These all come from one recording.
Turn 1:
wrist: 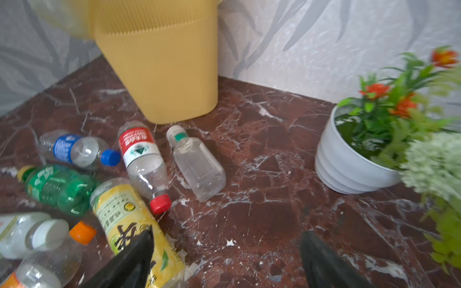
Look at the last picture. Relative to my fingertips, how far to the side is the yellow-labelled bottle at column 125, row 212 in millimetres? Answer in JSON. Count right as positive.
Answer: {"right_mm": -139}
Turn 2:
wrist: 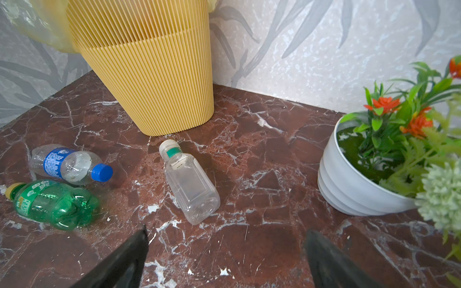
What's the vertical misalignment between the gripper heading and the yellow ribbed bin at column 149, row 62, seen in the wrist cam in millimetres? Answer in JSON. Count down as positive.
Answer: {"down_mm": -81}
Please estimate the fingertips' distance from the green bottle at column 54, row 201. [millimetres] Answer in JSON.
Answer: {"answer_mm": 306}
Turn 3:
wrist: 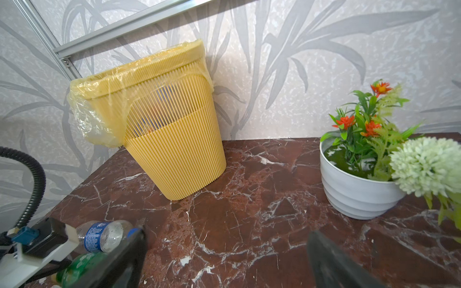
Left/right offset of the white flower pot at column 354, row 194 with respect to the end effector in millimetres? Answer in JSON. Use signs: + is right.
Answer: {"right_mm": 200}
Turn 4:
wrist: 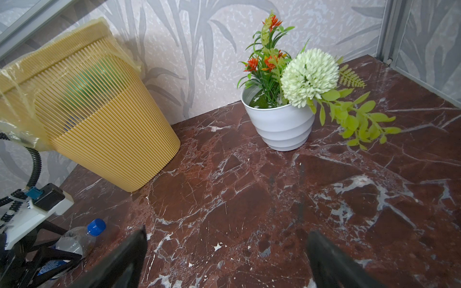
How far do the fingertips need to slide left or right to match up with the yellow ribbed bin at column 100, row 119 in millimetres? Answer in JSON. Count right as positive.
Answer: {"right_mm": -244}
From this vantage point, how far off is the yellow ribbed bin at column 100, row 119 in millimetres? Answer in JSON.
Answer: {"answer_mm": 324}
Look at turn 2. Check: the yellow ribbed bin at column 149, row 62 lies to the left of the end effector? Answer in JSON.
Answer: {"answer": true}
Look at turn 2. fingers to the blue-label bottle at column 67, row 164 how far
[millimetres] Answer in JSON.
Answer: {"answer_mm": 347}
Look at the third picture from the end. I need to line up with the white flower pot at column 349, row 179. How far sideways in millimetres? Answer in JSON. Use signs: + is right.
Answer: {"right_mm": 156}
